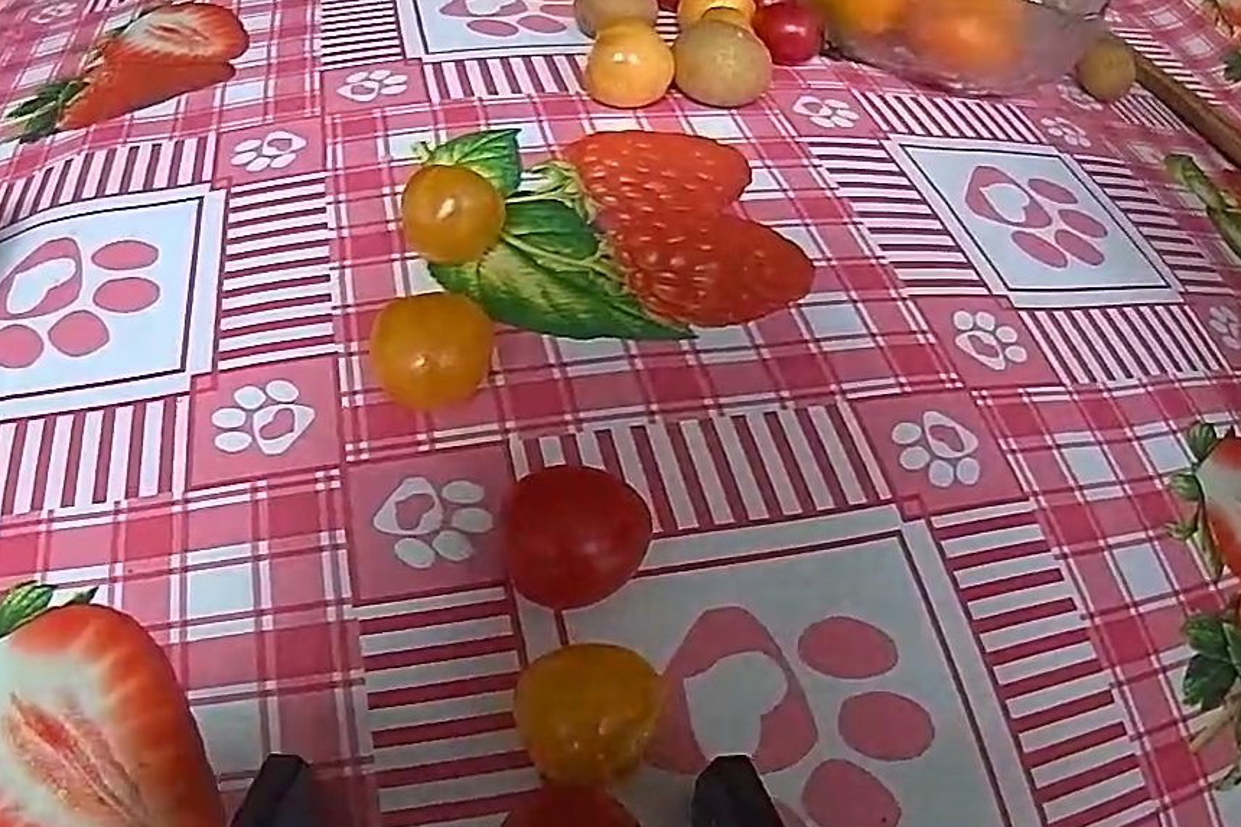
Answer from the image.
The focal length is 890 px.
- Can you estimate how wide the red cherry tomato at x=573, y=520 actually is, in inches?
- about 0.9 in
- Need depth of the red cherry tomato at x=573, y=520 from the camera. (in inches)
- about 5.1 in
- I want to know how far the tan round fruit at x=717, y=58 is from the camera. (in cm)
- about 20.6 cm
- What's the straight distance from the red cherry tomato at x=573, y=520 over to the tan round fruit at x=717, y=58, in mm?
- about 154 mm
